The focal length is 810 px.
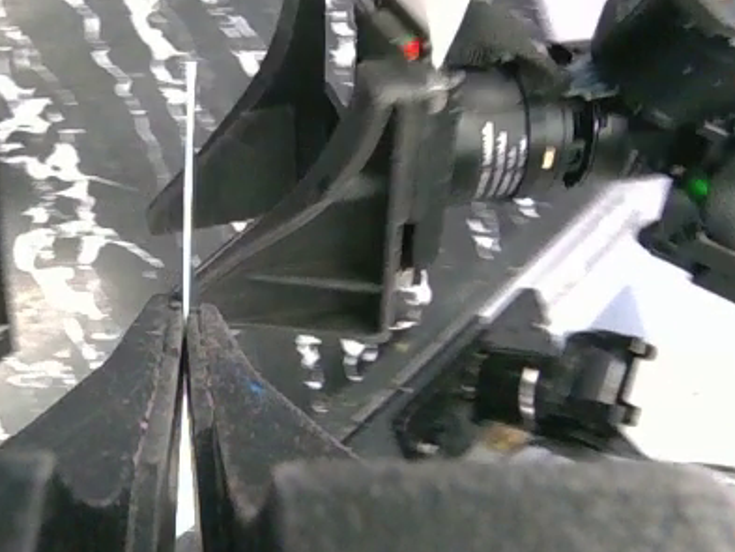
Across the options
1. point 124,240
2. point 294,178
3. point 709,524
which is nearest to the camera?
point 709,524

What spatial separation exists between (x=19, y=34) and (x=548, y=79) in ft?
0.931

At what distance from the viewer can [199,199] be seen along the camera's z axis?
33.3cm

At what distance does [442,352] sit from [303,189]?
0.421 metres

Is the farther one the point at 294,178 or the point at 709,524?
the point at 294,178

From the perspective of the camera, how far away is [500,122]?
0.959 feet

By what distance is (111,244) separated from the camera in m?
0.458

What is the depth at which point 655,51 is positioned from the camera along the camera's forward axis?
0.841ft

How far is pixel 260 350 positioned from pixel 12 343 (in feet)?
0.584

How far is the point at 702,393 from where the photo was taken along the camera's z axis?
1.856 feet

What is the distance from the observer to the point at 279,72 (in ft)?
1.025

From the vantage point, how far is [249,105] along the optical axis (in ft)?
1.044

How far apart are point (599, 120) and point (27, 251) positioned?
294 millimetres

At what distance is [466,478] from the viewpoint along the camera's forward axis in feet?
0.117

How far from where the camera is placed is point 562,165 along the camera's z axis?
0.307 metres

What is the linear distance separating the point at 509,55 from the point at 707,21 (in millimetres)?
75

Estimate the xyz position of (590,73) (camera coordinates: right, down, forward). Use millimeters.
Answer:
(73, -69, 290)

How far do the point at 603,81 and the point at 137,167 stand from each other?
0.282m

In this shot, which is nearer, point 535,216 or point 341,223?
point 341,223

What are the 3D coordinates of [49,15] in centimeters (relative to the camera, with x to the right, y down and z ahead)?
(-17.8, -14.7, 42.4)

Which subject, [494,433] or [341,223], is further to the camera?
[494,433]

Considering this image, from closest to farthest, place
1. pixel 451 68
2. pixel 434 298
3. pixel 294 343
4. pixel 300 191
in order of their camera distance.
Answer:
pixel 300 191 → pixel 451 68 → pixel 294 343 → pixel 434 298

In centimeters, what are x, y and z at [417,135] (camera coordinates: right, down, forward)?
(1.5, -4.4, 25.8)
